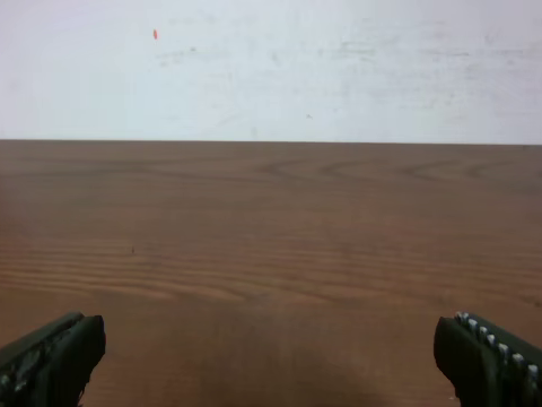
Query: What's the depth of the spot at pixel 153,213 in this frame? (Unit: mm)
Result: 439 mm
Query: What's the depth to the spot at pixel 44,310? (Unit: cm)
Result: 31.3 cm
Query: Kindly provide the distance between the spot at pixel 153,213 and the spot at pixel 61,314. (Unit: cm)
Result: 15.9 cm
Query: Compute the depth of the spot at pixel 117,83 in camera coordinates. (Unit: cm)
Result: 57.7 cm
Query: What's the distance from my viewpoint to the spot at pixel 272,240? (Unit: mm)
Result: 391 mm
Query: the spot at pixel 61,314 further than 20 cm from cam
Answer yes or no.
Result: yes
